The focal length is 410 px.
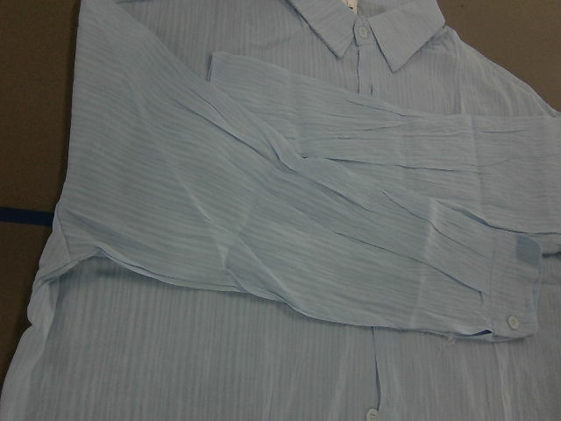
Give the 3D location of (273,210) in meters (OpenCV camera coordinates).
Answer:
(-0.007, -0.002, 0.341)

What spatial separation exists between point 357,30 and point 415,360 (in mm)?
329

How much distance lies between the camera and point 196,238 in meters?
0.313

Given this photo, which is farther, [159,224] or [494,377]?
[494,377]

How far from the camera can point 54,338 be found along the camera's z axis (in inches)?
10.45

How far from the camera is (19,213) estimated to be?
277 mm

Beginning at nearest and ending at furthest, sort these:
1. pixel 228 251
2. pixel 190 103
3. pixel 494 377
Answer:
pixel 228 251 < pixel 190 103 < pixel 494 377

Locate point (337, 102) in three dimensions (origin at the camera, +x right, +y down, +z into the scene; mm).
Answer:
(55, -107, 395)

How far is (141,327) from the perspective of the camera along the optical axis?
28.5 cm

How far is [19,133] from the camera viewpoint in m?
0.290

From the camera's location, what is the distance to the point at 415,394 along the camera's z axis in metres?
0.345

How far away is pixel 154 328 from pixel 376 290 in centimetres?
18.6

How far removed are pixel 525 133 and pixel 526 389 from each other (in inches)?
11.13

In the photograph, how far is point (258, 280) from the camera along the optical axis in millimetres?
319

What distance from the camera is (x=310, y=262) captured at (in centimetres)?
34.0

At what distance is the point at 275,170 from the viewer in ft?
1.153

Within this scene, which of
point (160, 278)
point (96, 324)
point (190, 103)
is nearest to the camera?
point (96, 324)

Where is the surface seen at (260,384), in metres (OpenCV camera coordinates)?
(-0.015, 0.127, 0.303)

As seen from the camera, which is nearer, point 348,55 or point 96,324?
point 96,324

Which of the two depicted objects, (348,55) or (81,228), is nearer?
(81,228)

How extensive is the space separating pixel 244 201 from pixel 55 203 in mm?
137

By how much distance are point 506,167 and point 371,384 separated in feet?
0.942

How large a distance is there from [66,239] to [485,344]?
1.214 feet
